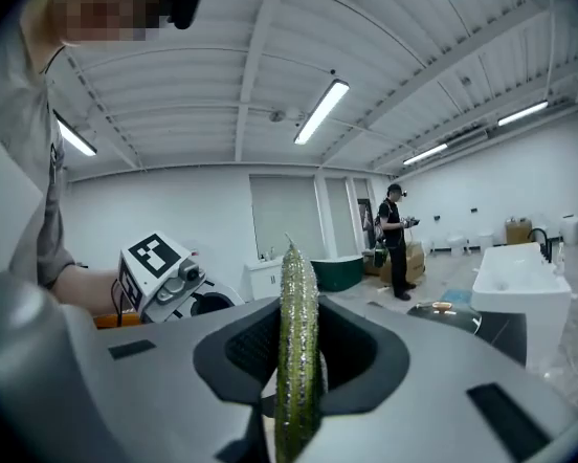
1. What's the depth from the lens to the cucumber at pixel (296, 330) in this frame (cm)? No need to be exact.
Depth: 8 centimeters.
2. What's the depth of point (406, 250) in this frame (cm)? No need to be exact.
Depth: 254 centimeters.
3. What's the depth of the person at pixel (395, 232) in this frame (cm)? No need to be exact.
Depth: 190 centimeters.
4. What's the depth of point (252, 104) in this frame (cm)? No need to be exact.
Depth: 150 centimeters.
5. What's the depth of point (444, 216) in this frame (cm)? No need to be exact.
Depth: 336 centimeters.
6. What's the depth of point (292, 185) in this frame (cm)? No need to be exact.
Depth: 353 centimeters.
